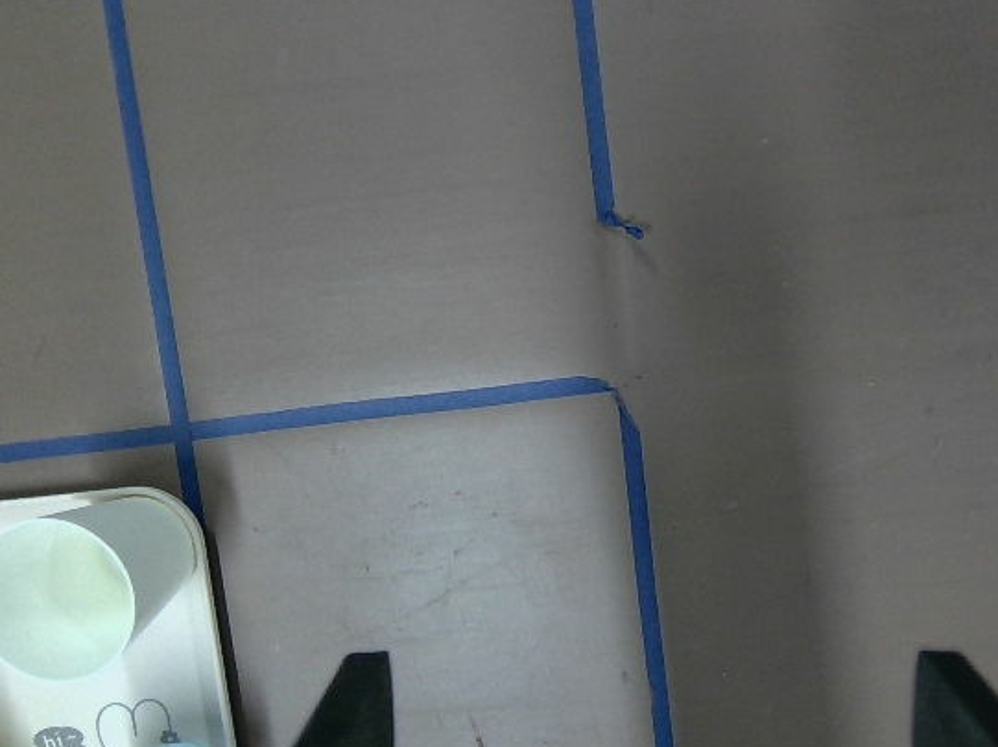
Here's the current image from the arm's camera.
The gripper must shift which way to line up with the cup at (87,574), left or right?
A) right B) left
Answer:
B) left
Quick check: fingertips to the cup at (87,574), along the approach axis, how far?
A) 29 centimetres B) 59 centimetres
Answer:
A) 29 centimetres
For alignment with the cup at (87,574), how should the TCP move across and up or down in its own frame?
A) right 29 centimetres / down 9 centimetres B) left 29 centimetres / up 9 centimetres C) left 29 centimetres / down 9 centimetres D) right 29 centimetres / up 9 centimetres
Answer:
C) left 29 centimetres / down 9 centimetres
